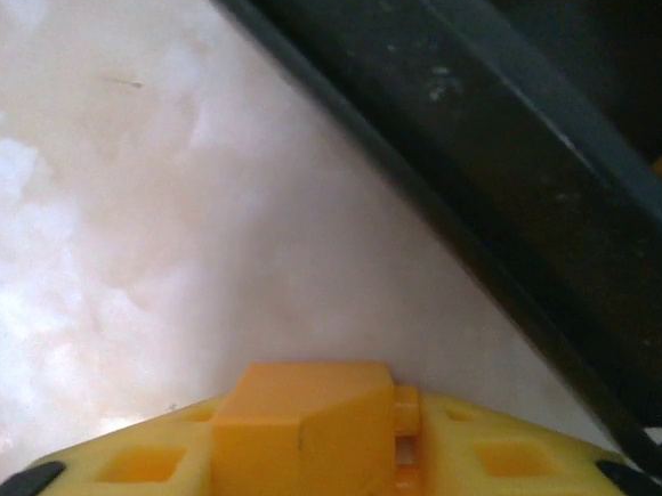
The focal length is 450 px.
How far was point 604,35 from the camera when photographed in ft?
0.295

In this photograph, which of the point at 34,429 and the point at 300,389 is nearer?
the point at 300,389

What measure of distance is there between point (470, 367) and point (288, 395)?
0.129 ft

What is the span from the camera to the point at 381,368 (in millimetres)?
91

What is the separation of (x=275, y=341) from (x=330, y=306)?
0.015 m

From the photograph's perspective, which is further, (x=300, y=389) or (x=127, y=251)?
(x=127, y=251)

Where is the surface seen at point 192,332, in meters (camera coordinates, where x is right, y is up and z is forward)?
(-0.032, -0.019, 0.102)

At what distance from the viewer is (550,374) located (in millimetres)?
91

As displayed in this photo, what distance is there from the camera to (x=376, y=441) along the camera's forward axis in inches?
3.09

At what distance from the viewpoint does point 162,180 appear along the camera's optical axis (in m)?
0.102

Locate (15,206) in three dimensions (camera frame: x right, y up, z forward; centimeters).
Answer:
(-7.7, 1.0, 10.8)

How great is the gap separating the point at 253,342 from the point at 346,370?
0.073ft

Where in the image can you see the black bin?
(476, 138)

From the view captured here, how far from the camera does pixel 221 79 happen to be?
100 millimetres

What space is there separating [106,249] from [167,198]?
0.019m

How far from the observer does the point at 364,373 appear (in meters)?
0.088

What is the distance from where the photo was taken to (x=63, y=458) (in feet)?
0.212
